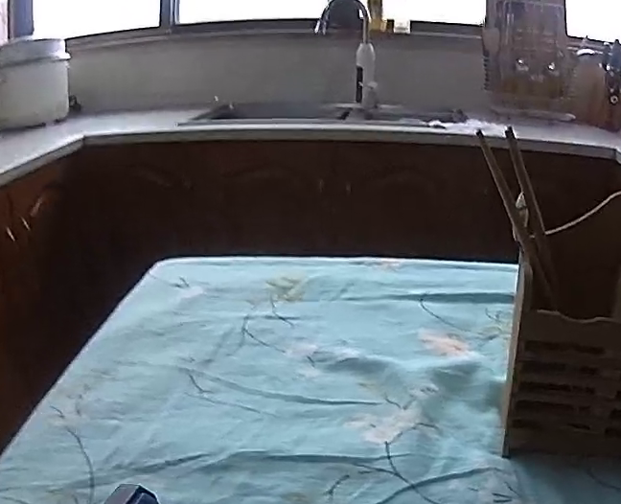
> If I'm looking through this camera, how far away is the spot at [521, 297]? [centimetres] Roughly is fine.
The camera is 38 cm from the spot at [521, 297].
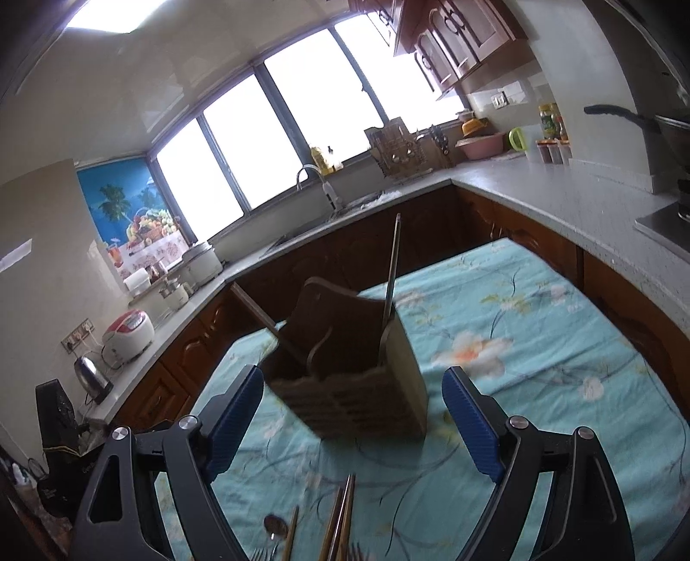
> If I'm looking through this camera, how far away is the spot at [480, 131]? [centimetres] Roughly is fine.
The camera is 119 cm from the spot at [480, 131].
